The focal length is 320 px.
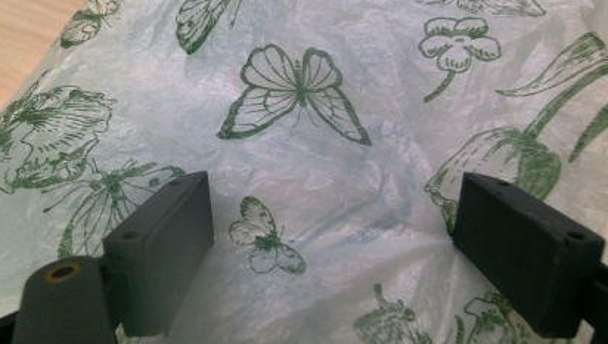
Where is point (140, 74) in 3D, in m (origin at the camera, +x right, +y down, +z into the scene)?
(-0.064, -0.039, 0.126)

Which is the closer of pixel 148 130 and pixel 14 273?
pixel 14 273

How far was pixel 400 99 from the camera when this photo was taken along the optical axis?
117 millimetres

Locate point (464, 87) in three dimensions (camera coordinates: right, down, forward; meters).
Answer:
(0.059, -0.031, 0.117)

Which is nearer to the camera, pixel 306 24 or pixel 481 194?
pixel 481 194

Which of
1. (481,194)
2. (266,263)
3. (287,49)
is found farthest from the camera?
(287,49)

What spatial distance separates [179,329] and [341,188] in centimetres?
6.1

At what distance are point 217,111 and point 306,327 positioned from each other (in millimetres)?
78

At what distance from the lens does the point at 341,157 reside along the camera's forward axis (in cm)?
11.0

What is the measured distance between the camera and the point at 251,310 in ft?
0.303

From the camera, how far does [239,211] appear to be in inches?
3.54

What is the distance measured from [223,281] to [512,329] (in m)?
0.073

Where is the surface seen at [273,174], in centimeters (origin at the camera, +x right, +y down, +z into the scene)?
(-1.0, 0.1, 10.6)

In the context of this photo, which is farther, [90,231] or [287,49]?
[287,49]

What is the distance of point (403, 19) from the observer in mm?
130

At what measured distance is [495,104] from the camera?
0.113 metres

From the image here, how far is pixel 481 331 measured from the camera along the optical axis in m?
0.086

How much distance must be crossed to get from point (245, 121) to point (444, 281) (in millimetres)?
81

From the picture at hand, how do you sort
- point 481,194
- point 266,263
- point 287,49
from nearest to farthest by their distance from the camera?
point 481,194
point 266,263
point 287,49

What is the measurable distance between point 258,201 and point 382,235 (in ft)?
0.134

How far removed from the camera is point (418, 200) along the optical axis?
103 millimetres

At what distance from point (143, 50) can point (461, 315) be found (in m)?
0.148

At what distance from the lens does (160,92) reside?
122mm
